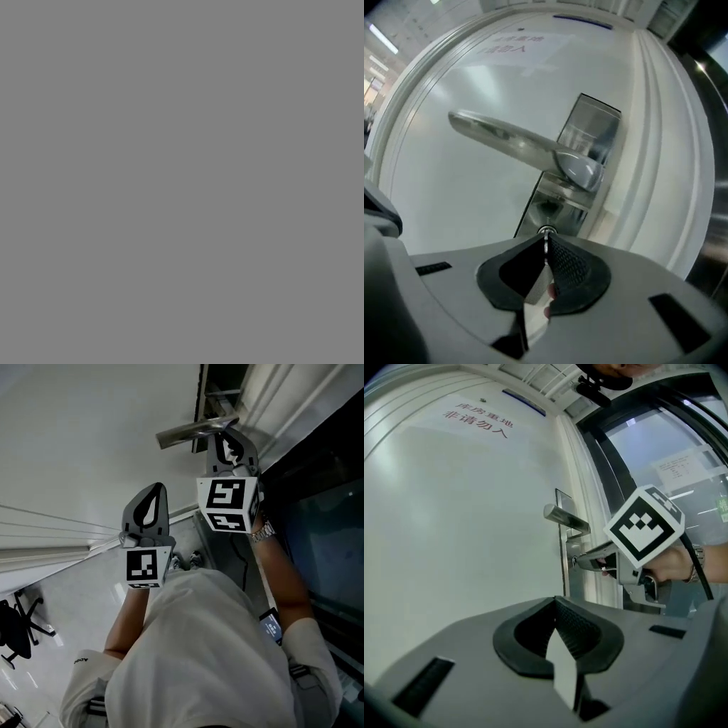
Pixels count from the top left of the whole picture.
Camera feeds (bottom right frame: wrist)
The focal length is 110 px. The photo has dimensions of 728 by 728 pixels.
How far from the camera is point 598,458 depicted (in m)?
0.59

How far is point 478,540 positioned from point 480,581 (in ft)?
0.18

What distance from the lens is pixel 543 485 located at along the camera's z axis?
24.4 cm

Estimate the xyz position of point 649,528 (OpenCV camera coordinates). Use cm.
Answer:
(10.1, -1.8, 7.7)

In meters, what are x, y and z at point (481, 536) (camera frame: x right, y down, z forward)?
(-0.092, -0.014, 0.141)

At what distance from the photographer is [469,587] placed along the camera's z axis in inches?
4.64

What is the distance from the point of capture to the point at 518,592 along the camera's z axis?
15.9 cm

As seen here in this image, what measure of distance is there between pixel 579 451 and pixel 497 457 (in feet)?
1.36

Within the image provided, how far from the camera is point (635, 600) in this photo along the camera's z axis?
12.8 cm

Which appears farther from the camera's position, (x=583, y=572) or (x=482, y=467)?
(x=583, y=572)

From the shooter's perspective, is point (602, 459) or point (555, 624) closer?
point (555, 624)

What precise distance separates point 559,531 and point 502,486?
0.15 meters

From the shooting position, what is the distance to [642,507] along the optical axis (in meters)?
0.08

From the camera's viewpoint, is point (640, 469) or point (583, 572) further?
point (640, 469)

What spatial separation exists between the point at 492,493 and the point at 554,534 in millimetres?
147

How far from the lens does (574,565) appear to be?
0.24m

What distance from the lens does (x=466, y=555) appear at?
12.4cm
